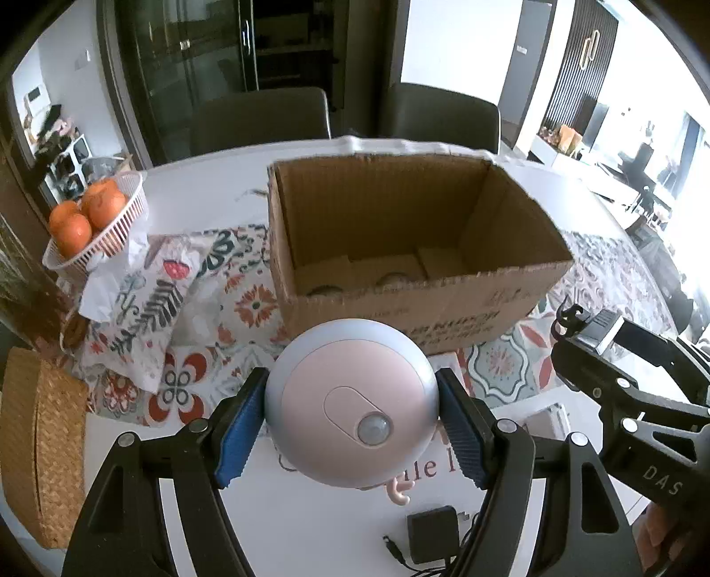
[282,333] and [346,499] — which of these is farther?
[282,333]

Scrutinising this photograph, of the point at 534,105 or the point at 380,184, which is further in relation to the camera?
the point at 534,105

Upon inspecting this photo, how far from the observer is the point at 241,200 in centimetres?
41.4

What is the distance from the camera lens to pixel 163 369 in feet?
0.839

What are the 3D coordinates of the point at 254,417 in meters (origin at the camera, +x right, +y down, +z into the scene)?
(-0.037, 0.044, 0.093)

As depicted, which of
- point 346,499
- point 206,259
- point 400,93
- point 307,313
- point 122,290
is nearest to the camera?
point 307,313

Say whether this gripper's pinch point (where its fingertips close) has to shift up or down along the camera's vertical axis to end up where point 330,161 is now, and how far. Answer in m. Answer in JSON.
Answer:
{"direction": "up", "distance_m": 0.157}

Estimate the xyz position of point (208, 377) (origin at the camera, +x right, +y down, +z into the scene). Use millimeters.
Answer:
(-154, 81, 257)

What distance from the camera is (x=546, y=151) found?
1.777m

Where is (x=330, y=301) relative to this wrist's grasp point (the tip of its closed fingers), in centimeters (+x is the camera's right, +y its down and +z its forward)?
(-1.1, -3.5, 0.7)

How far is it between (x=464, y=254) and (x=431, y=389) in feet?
0.952

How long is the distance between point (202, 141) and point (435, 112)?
2.160 ft

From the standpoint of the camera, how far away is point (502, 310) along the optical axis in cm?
20.7

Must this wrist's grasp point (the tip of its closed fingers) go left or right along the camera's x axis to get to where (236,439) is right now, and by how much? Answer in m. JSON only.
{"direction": "left", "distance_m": 0.038}

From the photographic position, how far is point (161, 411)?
0.751ft

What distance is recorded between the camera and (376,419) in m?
0.089

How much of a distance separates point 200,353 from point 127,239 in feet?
0.500

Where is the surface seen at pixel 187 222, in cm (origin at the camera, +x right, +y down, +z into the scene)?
(-27.7, -13.3, 38.5)

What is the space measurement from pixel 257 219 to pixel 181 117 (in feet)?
4.685

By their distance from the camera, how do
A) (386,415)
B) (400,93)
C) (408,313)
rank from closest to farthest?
(386,415)
(408,313)
(400,93)

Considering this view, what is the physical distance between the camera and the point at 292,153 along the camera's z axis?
1.656ft

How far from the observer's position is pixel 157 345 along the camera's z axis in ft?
0.780

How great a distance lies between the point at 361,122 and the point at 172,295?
160.4 centimetres

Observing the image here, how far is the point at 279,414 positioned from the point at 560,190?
80.9cm

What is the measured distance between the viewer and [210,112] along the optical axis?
1.605 ft

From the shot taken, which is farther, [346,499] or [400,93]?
[400,93]

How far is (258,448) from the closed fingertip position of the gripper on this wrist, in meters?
0.167
